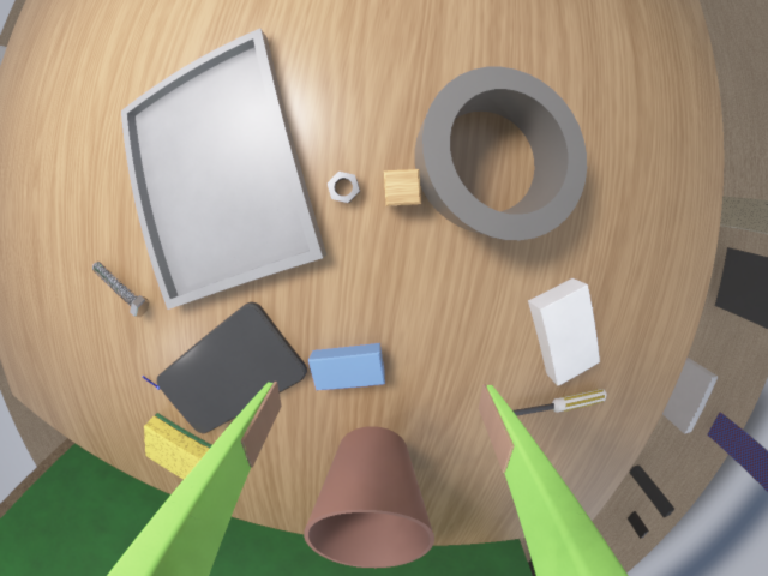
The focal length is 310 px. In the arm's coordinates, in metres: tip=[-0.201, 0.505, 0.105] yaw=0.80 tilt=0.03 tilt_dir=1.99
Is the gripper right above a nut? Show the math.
Nut: pixel (337, 180)
Where the gripper would land: (381, 319)
Error right in the picture ~ -0.030 m
Error up in the picture ~ 0.101 m
Picture right, in the arm's axes = (cos(yaw), sin(yaw)) = (cos(0.80), sin(0.80)) = (0.697, 0.717)
Picture up, in the arm's axes = (-sin(yaw), cos(yaw)) = (-0.717, 0.697)
Move = error right * picture right + error up * picture up = -0.030 * (0.697, 0.717) + 0.101 * (-0.717, 0.697) = (-0.093, 0.049) m
New position = tip + move = (-0.201, 0.505) + (-0.093, 0.049) = (-0.294, 0.554) m
Length of the move = sqrt((-0.093)**2 + 0.049**2) = 0.105 m
Lined up (within 0.02 m)? 0.105 >= 0.02, so no
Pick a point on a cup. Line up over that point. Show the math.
Cup: pixel (370, 486)
Where the gripper would land: (381, 319)
Error right in the picture ~ -0.008 m
Error up in the picture ~ -0.090 m
Picture right, in the arm's axes = (cos(yaw), sin(yaw)) = (cos(0.80), sin(0.80)) = (0.697, 0.717)
Picture up, in the arm's axes = (-sin(yaw), cos(yaw)) = (-0.717, 0.697)
Move = error right * picture right + error up * picture up = -0.008 * (0.697, 0.717) + (-0.090) * (-0.717, 0.697) = (0.059, -0.068) m
New position = tip + move = (-0.201, 0.505) + (0.059, -0.068) = (-0.142, 0.437) m
Length of the move = sqrt(0.059**2 + (-0.068)**2) = 0.090 m
Already lined up (within 0.02 m)? 0.090 >= 0.02, so no
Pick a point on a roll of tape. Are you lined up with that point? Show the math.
Roll of tape: pixel (541, 135)
Where the gripper would land: (381, 319)
Error right in the picture ~ 0.109 m
Error up in the picture ~ 0.136 m
Picture right, in the arm's axes = (cos(yaw), sin(yaw)) = (cos(0.80), sin(0.80)) = (0.697, 0.717)
Picture up, in the arm's axes = (-sin(yaw), cos(yaw)) = (-0.717, 0.697)
Move = error right * picture right + error up * picture up = 0.109 * (0.697, 0.717) + 0.136 * (-0.717, 0.697) = (-0.022, 0.173) m
New position = tip + move = (-0.201, 0.505) + (-0.022, 0.173) = (-0.223, 0.678) m
Length of the move = sqrt((-0.022)**2 + 0.173**2) = 0.174 m
Lined up (within 0.02 m)? 0.174 >= 0.02, so no
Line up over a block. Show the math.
Block: pixel (347, 366)
Where the gripper would land: (381, 319)
Error right in the picture ~ -0.025 m
Error up in the picture ~ -0.030 m
Picture right, in the arm's axes = (cos(yaw), sin(yaw)) = (cos(0.80), sin(0.80)) = (0.697, 0.717)
Picture up, in the arm's axes = (-sin(yaw), cos(yaw)) = (-0.717, 0.697)
Move = error right * picture right + error up * picture up = -0.025 * (0.697, 0.717) + (-0.030) * (-0.717, 0.697) = (0.004, -0.039) m
New position = tip + move = (-0.201, 0.505) + (0.004, -0.039) = (-0.197, 0.466) m
Length of the move = sqrt(0.004**2 + (-0.039)**2) = 0.039 m
Already lined up (within 0.02 m)? 0.039 >= 0.02, so no
